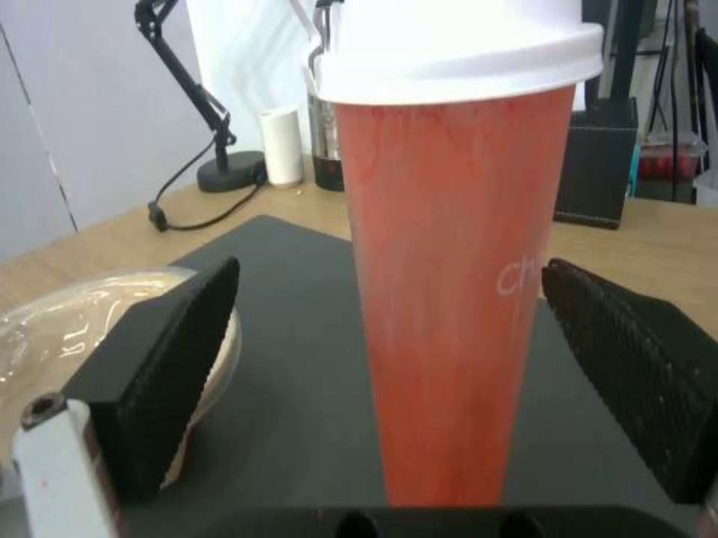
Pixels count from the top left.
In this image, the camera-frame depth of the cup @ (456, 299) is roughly 4.6 in.
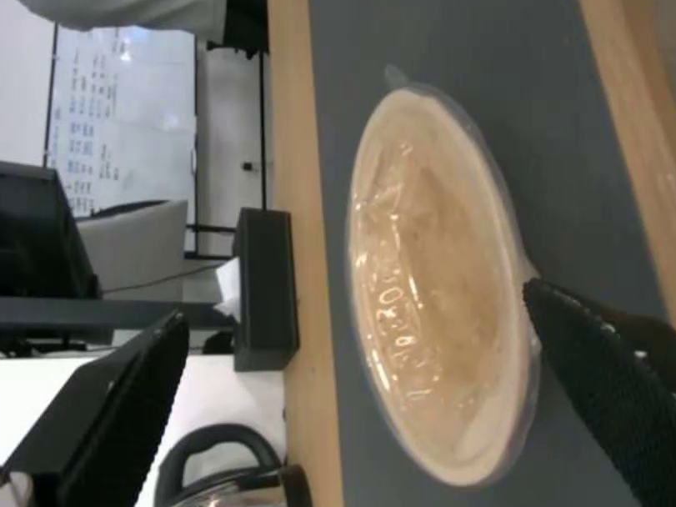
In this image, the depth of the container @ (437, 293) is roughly 11.2 in.
